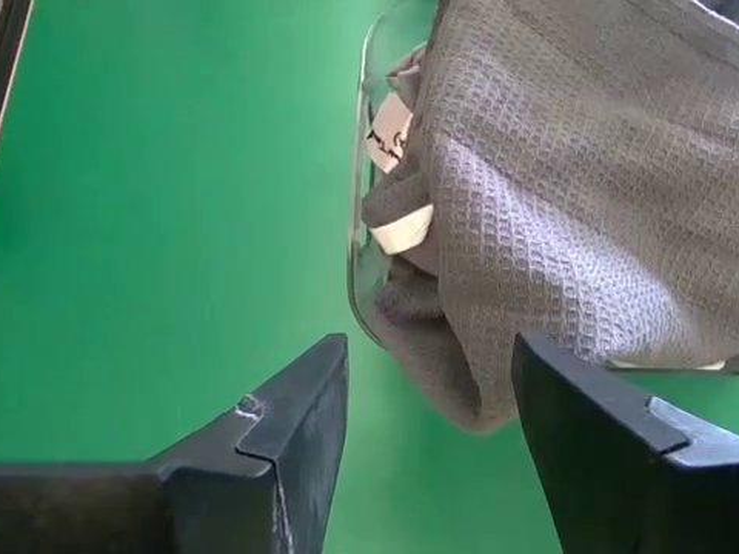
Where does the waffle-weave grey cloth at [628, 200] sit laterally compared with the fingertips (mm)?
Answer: right: 74 mm
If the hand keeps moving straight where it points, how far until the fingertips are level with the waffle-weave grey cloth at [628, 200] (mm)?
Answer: about 85 mm
